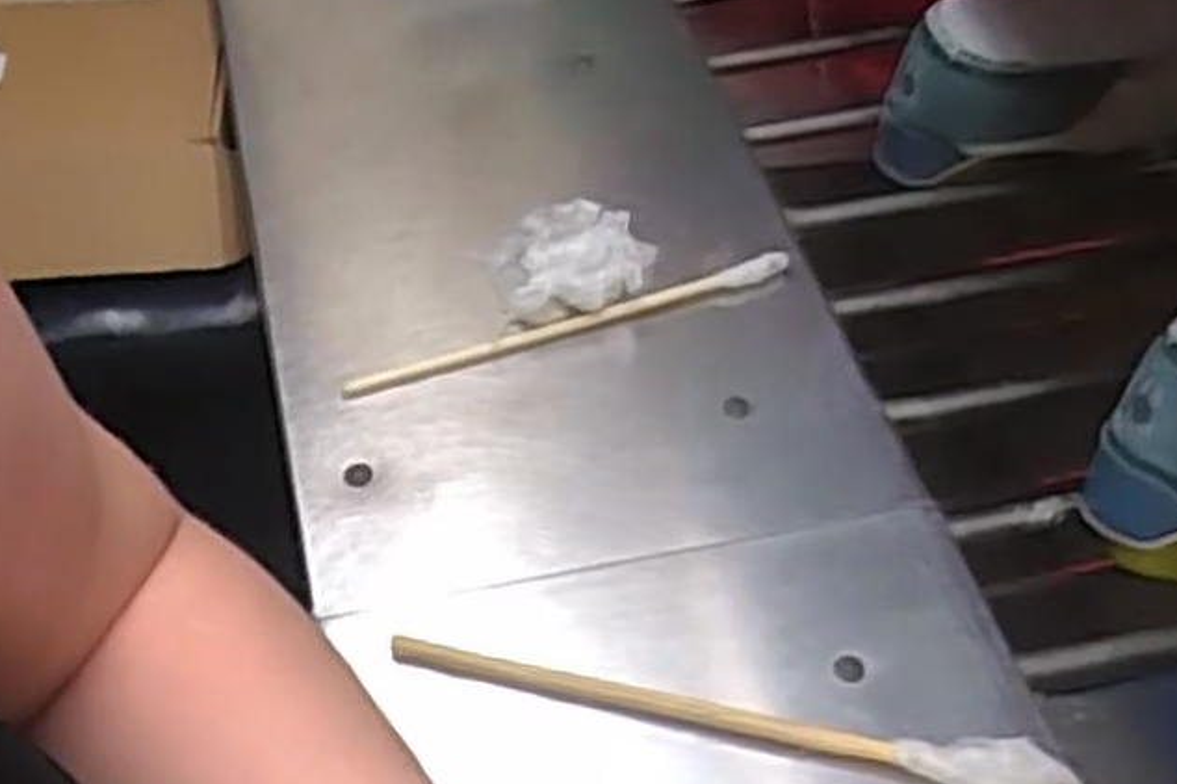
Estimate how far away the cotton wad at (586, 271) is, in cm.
59.3
